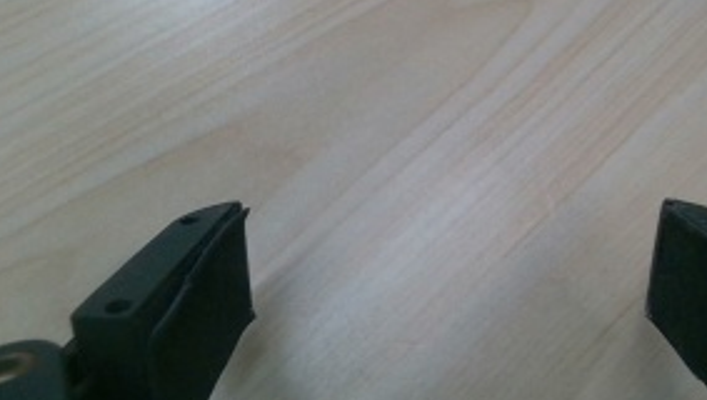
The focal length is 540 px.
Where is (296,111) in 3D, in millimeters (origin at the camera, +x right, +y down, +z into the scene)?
(-14, -22, 135)

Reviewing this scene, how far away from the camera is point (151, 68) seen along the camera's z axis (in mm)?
143

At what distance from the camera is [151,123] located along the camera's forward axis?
135mm

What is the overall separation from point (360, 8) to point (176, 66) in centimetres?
5.2

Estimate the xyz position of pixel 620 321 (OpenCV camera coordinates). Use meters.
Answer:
(0.056, 0.025, 0.109)

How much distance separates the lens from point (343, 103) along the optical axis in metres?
0.136

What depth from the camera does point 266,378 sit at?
0.106m

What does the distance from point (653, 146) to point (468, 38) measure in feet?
0.181

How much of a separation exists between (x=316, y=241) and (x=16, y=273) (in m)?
0.062

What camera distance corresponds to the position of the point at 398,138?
13.1 cm

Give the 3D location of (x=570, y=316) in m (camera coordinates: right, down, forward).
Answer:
(0.045, 0.024, 0.110)

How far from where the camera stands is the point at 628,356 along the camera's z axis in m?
0.106

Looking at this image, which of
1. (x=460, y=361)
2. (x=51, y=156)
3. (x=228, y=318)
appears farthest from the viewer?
(x=51, y=156)

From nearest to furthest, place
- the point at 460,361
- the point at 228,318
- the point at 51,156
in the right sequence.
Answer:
the point at 228,318 < the point at 460,361 < the point at 51,156

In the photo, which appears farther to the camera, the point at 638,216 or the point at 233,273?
the point at 638,216

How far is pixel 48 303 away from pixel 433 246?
0.080 metres

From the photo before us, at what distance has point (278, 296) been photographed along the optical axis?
114 millimetres

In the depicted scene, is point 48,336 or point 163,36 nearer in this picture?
point 48,336

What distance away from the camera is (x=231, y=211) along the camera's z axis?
0.293 ft

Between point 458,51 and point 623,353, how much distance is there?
8.5 centimetres

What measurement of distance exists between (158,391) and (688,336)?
78mm

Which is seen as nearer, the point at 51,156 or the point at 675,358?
the point at 675,358

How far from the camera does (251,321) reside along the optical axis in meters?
0.111
